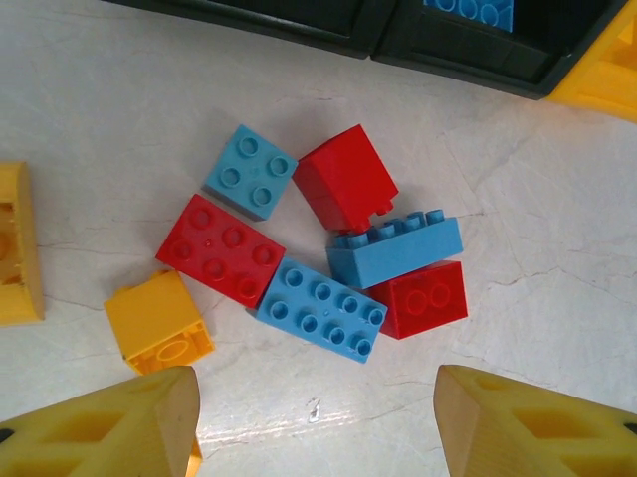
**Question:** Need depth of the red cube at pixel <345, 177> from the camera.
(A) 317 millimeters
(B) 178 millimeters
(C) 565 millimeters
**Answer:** (B) 178 millimeters

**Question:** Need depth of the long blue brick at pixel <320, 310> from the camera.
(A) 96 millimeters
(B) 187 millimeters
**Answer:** (B) 187 millimeters

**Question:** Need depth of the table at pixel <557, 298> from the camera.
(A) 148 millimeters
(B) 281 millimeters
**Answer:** (B) 281 millimeters

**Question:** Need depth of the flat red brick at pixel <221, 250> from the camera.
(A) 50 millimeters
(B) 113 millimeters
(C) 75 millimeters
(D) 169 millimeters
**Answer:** (D) 169 millimeters

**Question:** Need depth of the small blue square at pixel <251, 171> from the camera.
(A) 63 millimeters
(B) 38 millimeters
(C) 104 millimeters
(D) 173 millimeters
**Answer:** (D) 173 millimeters

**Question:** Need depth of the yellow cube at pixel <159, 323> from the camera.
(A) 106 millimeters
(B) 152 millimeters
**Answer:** (B) 152 millimeters

